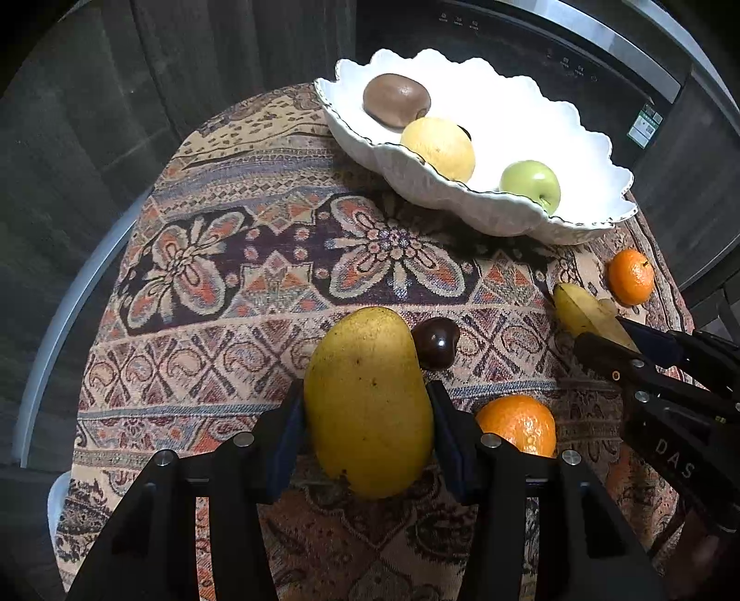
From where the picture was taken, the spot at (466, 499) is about 0.061 m away.
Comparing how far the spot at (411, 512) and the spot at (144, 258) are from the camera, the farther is the spot at (144, 258).
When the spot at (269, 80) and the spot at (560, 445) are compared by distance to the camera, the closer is the spot at (560, 445).
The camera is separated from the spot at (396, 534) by 0.110 m.
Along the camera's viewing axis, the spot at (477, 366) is 0.150 m out.
